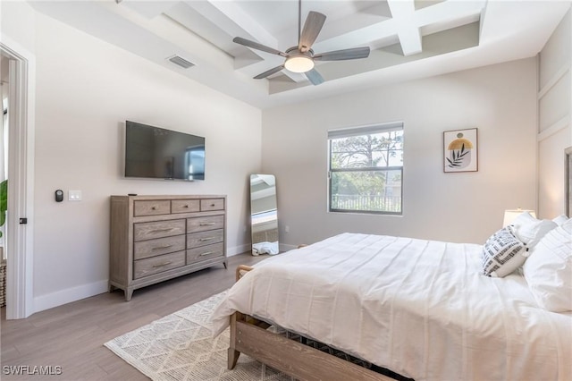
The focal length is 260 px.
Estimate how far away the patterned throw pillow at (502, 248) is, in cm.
157.2
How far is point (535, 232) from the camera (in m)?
1.792
